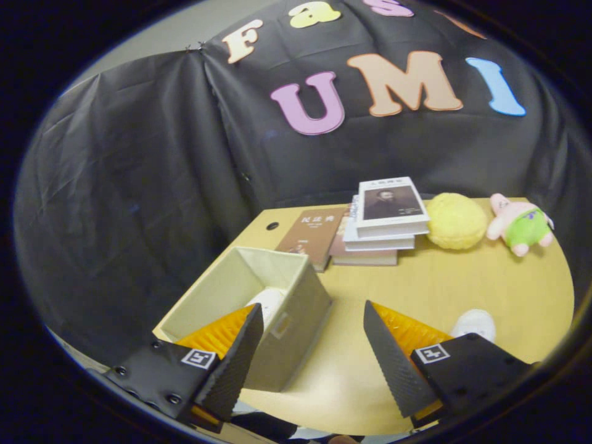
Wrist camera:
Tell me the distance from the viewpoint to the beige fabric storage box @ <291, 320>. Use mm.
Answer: 263 millimeters
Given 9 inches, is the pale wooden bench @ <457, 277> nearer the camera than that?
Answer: nope
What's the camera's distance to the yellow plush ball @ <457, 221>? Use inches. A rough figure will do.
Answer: 13 inches
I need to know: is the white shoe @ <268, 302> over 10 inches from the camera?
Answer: yep
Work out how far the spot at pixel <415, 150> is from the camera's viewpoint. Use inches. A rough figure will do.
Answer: 24 inches
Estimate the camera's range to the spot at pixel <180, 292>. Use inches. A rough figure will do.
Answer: 32 inches
